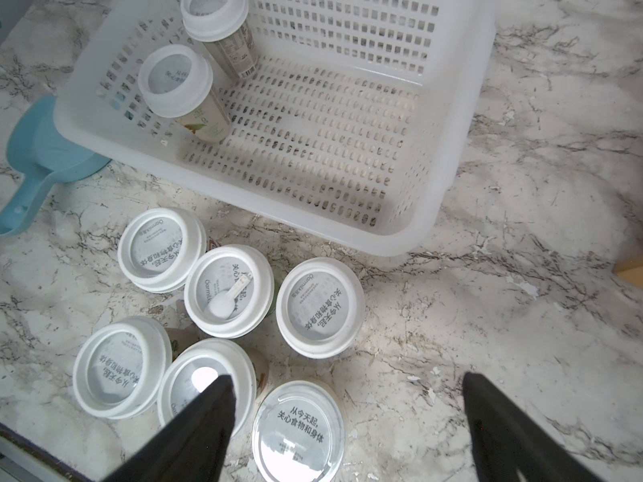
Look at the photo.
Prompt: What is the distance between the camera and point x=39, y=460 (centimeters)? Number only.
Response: 29.5

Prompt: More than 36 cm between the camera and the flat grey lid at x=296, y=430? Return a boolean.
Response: false

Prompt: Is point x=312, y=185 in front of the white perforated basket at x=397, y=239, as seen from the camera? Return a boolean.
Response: false

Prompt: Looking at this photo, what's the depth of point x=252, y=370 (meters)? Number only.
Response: 0.211

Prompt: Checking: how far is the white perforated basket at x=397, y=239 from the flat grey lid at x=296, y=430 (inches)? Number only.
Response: 6.0

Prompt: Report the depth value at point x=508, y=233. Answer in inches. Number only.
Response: 10.6

